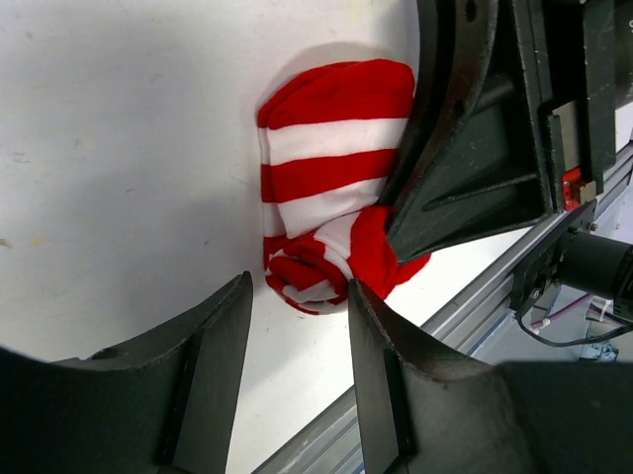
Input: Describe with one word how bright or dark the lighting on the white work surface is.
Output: Bright
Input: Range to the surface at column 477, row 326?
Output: 0.359 m.
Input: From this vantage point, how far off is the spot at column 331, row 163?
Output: 0.166 m.
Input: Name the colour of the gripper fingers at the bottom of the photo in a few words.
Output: Black or dark grey
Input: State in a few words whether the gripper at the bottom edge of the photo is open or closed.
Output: Partly open
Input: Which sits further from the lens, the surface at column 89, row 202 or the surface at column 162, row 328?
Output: The surface at column 89, row 202.
